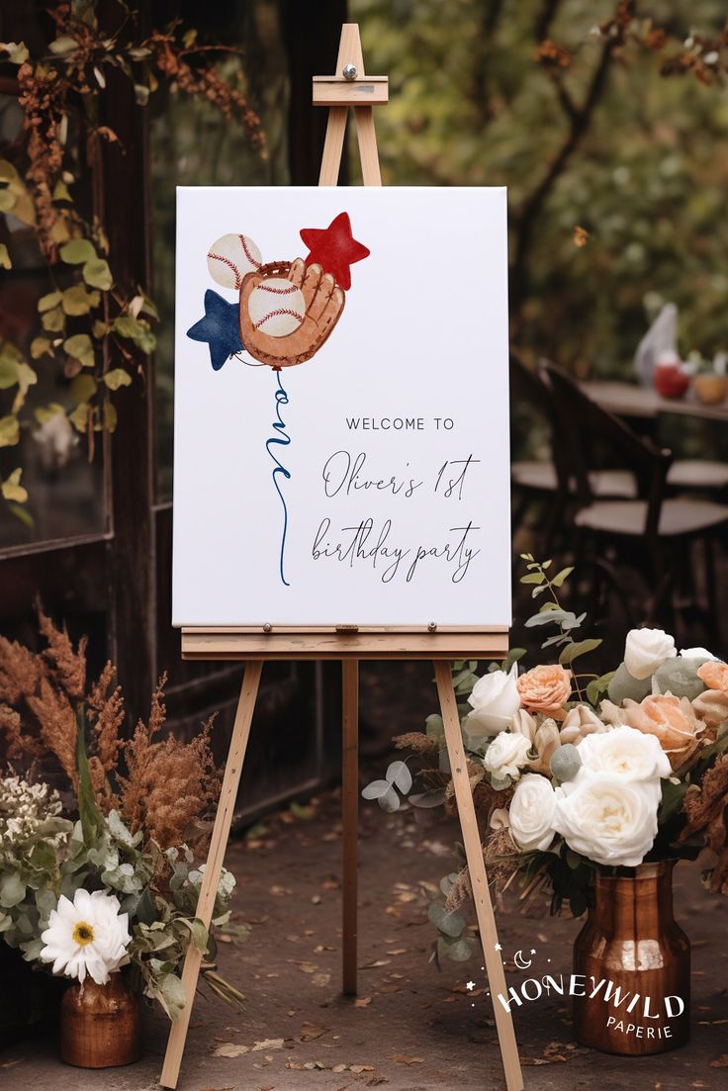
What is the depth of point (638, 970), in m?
2.61
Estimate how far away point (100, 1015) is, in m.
2.58
